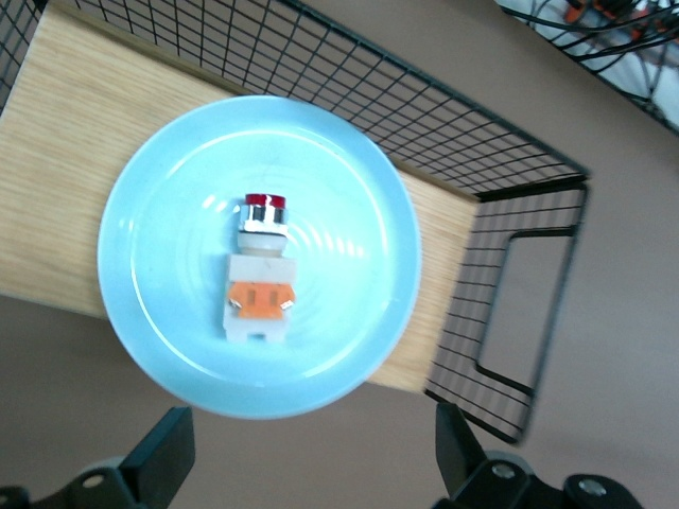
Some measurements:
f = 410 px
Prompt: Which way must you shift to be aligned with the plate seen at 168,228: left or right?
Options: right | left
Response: left

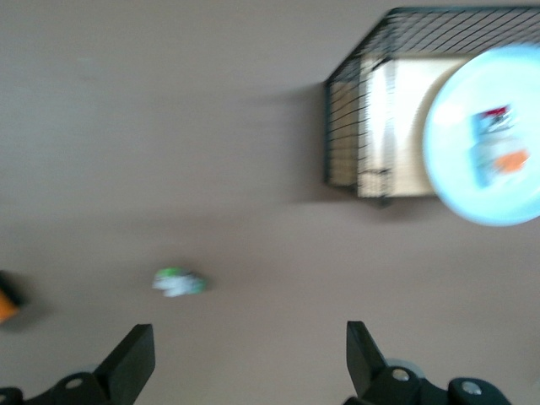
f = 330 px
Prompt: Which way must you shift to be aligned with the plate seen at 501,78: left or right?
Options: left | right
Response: right

